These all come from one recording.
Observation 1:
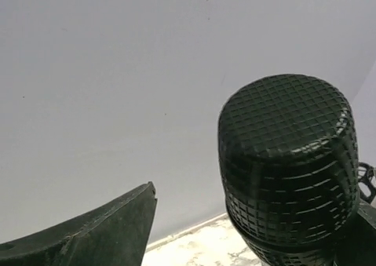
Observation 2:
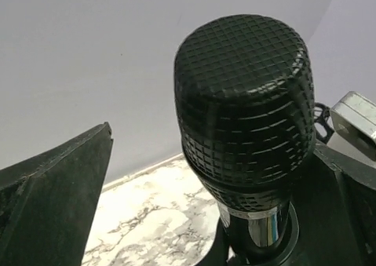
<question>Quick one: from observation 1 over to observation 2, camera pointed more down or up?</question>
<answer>down</answer>
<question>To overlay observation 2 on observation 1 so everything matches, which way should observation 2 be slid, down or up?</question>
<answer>down</answer>
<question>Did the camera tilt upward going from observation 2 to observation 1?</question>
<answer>yes</answer>
